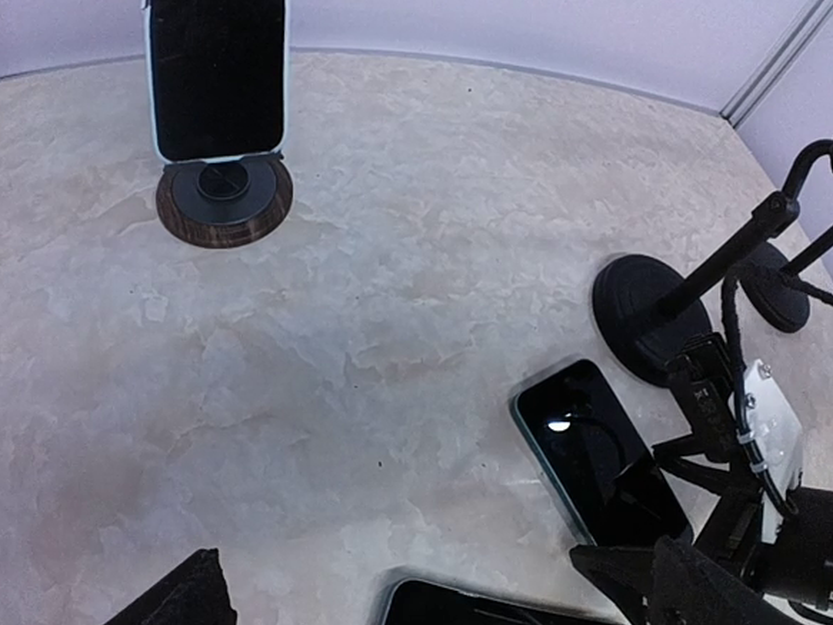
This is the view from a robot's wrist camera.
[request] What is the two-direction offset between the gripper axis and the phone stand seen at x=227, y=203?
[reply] left: 0.131 meters, then up: 0.029 meters
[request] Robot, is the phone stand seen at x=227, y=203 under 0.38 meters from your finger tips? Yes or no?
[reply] yes
